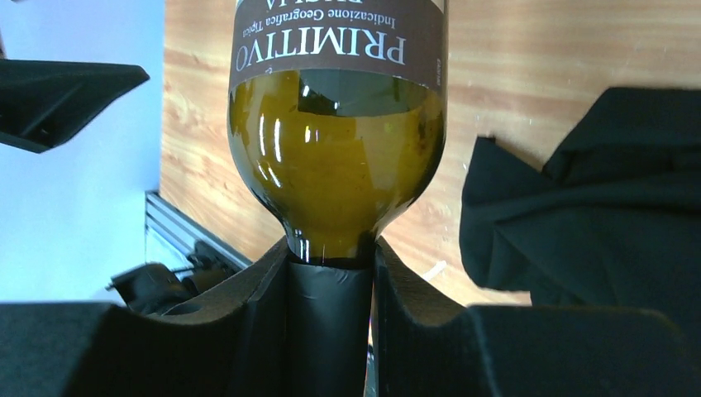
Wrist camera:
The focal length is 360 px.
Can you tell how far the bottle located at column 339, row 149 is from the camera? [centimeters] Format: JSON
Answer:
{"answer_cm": 9.6}
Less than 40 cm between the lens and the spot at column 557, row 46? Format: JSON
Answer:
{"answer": true}
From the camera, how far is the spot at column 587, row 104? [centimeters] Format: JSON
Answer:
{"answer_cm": 23.4}
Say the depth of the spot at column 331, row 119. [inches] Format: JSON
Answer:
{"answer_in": 3.7}
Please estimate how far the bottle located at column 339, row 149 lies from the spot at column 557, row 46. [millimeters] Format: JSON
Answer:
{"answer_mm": 225}
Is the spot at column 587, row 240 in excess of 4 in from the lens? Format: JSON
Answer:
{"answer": true}
